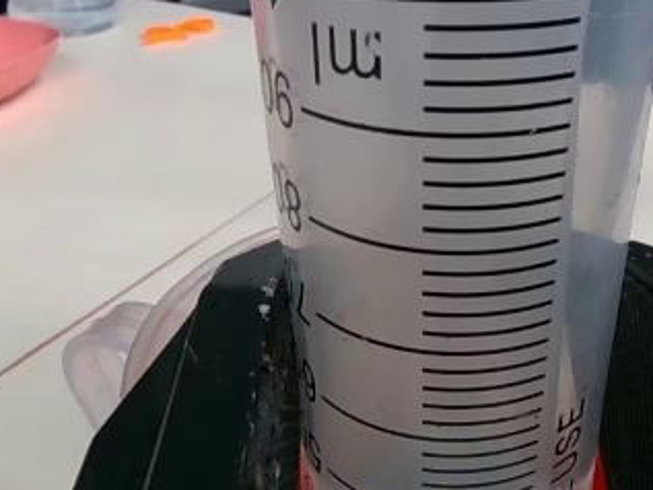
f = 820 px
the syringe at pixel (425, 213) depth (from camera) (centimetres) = 6.7
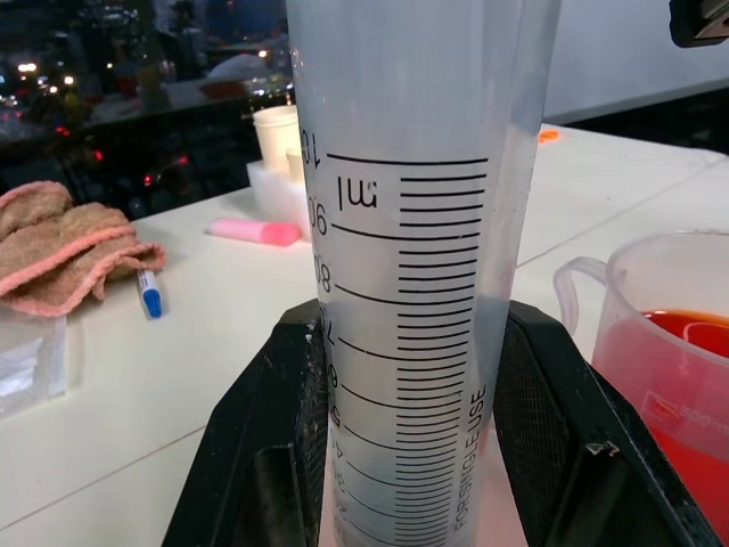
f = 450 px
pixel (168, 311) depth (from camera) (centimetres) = 37.5
